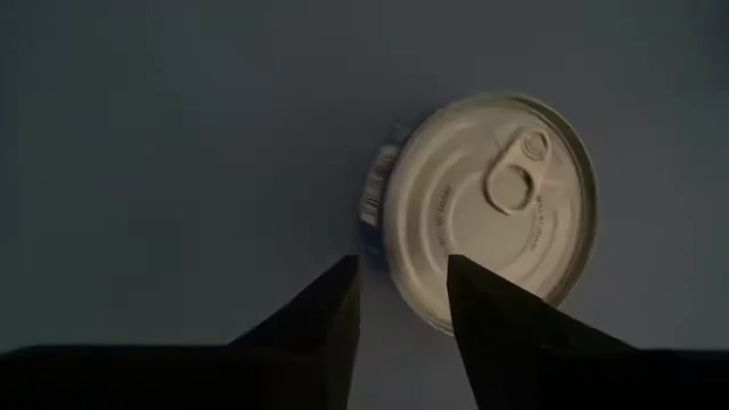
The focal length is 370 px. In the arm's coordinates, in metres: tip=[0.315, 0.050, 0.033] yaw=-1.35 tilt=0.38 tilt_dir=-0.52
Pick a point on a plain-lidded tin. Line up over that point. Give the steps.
Plain-lidded tin: at (515, 198)
Where the gripper would land: (398, 266)
Error right in the image ≈ 0.039 m
Error up in the image ≈ 0.021 m
Image right, in the arm's axes = (cos(yaw), sin(yaw)) = (cos(-1.35), sin(-1.35)) = (0.219, -0.976)
Image up, in the arm's axes = (-sin(yaw), cos(yaw)) = (0.976, 0.219)
Move = error right · image right + error up · image up = 0.039 · (0.219, -0.976) + 0.021 · (0.976, 0.219) = (0.029, -0.033) m
Goal = tip + move = (0.315, 0.050) + (0.029, -0.033) = (0.344, 0.017) m
Distance to move = √(0.029² + (-0.033)²) = 0.044 m
Lined up before moving (within 0.02 m)? 0.044 ≥ 0.02, so no
